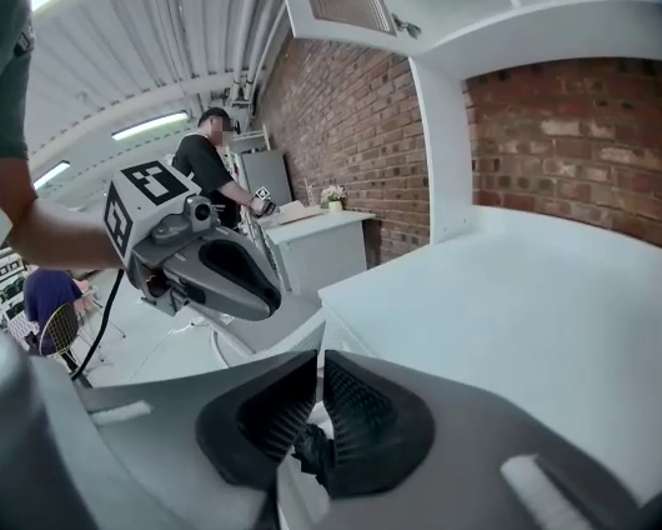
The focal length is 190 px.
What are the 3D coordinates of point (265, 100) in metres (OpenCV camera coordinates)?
(-0.904, -2.323, 2.058)

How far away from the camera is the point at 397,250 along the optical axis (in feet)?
3.491

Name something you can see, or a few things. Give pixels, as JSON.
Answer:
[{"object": "umbrella", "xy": [306, 451]}]

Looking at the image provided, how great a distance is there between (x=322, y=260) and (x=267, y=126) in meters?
2.585

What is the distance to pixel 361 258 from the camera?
1.161m

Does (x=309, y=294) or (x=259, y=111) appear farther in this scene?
(x=259, y=111)

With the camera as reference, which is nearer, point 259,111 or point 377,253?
point 377,253

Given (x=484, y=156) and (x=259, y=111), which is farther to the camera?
(x=259, y=111)

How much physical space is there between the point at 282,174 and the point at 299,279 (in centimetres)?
169.2

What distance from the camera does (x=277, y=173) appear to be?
2.111 metres

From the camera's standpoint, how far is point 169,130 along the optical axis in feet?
8.311

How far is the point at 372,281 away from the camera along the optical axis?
1.287 ft

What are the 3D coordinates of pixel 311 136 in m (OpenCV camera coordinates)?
(-0.160, -1.115, 1.446)

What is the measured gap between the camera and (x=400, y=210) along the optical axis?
0.942 m

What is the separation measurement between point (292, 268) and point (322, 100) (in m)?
1.226

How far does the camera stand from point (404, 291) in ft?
1.140

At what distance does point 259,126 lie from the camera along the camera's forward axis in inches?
108.56

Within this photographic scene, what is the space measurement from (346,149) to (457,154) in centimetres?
85.7
